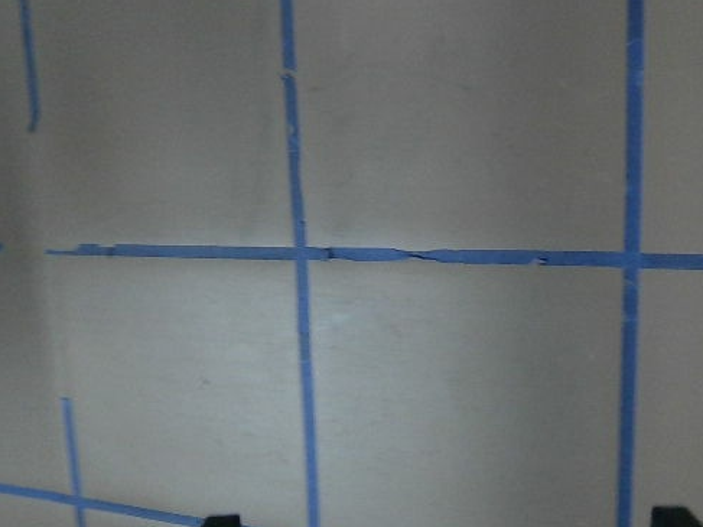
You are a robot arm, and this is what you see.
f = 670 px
### i need the depth for the spot at pixel (x=423, y=355)
In millimeters, please. Just the number.
490

### If you stretched a string from the spot at pixel (x=423, y=355) straight to the spot at pixel (x=562, y=451), how long would it be (millimeters)? Just the number.
119

### Camera-to-spot at pixel (x=348, y=114) range (millimeters)? Just the number.
484

### How far from the camera would you say the spot at pixel (x=660, y=277) is (millimeters)? Just the number.
421

### Please report the distance between the lens and the spot at pixel (x=311, y=74). In millimeters, please. Just the number.
490

### So how far away from us is the spot at pixel (x=166, y=259) in this picture (millimeters)? Just the number.
564

